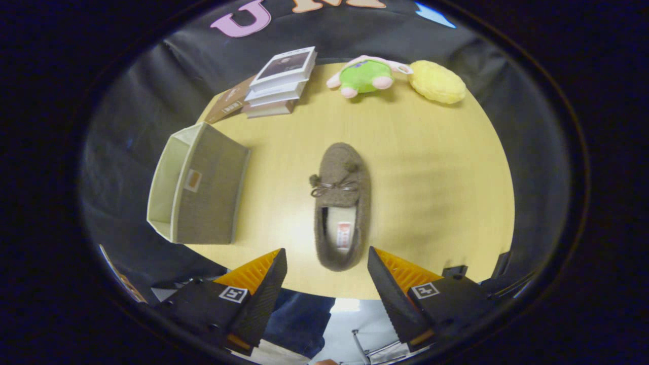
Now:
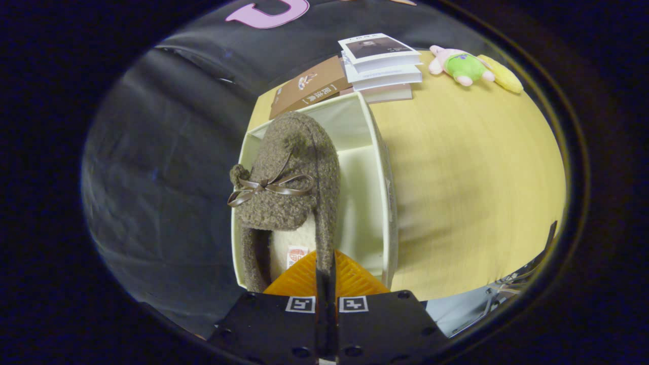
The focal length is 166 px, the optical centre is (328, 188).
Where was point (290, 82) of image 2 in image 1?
[227, 92]
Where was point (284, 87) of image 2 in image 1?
[224, 94]
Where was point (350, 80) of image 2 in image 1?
[246, 98]
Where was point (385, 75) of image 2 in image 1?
[267, 95]
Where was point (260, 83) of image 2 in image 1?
[219, 84]
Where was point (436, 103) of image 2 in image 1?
[307, 117]
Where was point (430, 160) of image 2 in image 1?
[270, 165]
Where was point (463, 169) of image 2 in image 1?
[293, 174]
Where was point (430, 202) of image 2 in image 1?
[258, 196]
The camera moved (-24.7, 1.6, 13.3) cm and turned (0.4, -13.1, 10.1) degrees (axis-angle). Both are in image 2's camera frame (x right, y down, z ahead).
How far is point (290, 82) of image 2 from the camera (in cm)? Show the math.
In image 1: (227, 92)
Lens distortion: too large to triangulate
Depth ≈ 44.1 cm
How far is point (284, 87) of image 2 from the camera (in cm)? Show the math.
In image 1: (224, 94)
Lens distortion: too large to triangulate
Depth ≈ 46.1 cm
